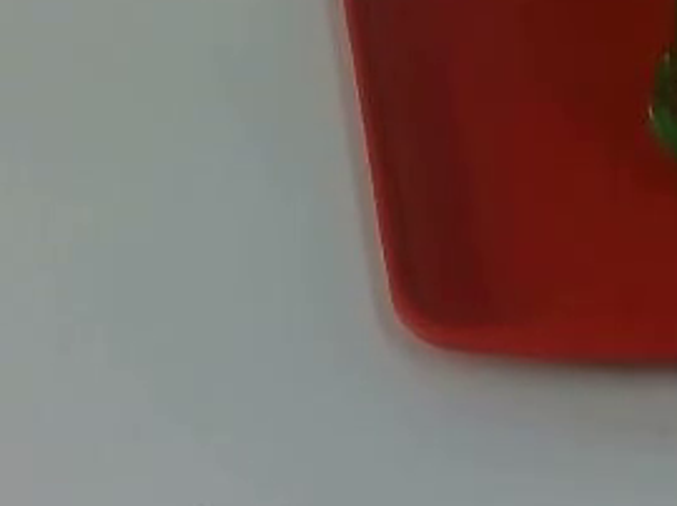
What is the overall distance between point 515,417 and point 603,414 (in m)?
0.03

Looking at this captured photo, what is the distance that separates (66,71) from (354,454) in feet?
0.65

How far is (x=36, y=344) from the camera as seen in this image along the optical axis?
488mm

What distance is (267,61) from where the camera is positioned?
1.843 feet

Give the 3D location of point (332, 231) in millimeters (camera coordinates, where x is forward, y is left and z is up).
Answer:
(508, 2, 7)

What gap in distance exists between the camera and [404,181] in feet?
1.68

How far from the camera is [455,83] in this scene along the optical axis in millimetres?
545

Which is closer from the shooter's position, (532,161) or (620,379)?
(620,379)

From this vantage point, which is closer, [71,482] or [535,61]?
[71,482]

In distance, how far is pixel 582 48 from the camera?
553mm

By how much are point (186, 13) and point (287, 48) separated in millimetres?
44

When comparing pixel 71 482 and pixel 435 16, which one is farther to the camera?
pixel 435 16

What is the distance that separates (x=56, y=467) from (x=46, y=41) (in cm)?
18.5

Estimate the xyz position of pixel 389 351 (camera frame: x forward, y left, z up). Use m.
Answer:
(0.477, -0.016, -0.031)

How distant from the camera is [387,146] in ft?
1.70

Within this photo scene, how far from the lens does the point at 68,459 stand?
461 millimetres

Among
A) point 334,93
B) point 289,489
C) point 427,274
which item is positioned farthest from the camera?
point 334,93

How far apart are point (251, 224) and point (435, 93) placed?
0.275ft

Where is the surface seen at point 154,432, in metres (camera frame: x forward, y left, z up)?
(0.464, 0.055, -0.054)

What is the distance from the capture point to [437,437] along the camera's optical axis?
1.497ft

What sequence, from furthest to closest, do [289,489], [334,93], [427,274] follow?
[334,93]
[427,274]
[289,489]

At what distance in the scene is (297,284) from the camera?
1.627 ft

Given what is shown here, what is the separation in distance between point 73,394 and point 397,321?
102 millimetres
